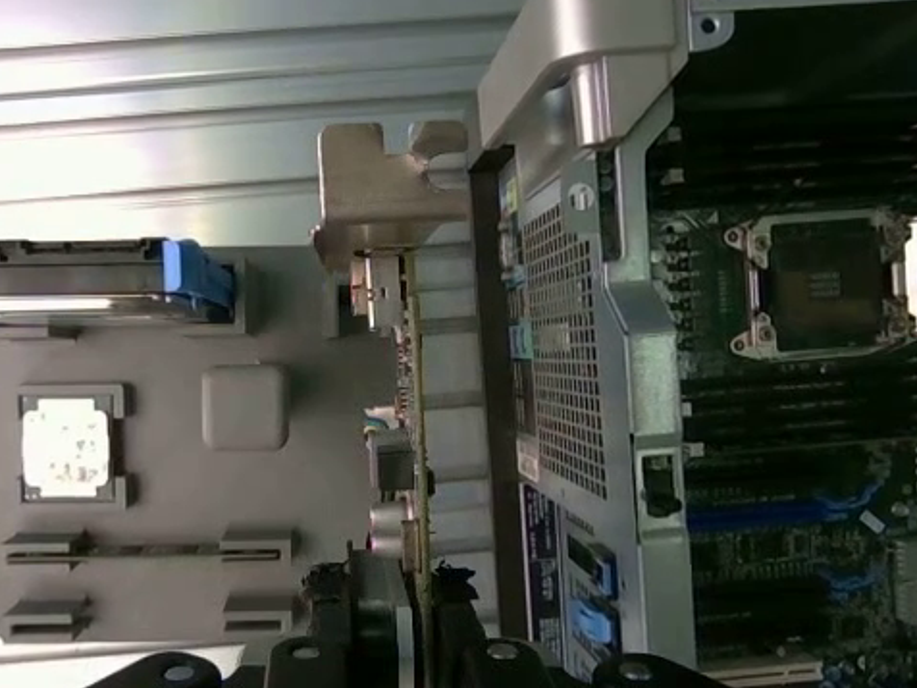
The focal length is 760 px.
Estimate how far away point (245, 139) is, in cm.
40.1
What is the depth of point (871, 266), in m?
0.388
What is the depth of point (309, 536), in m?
0.403
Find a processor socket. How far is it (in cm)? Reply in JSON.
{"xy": [825, 272], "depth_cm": 38.7}
